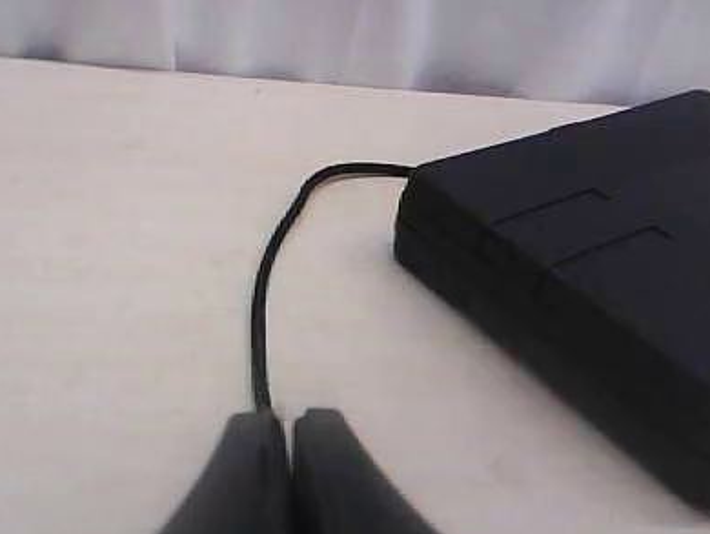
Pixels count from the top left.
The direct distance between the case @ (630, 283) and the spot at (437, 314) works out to 10.0 cm.
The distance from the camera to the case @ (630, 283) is 40.1 cm.
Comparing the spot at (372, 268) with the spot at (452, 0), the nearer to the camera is the spot at (372, 268).
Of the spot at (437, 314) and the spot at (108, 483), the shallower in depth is the spot at (108, 483).
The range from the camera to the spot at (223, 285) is 44.8 cm.
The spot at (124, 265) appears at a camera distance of 44.7 cm.
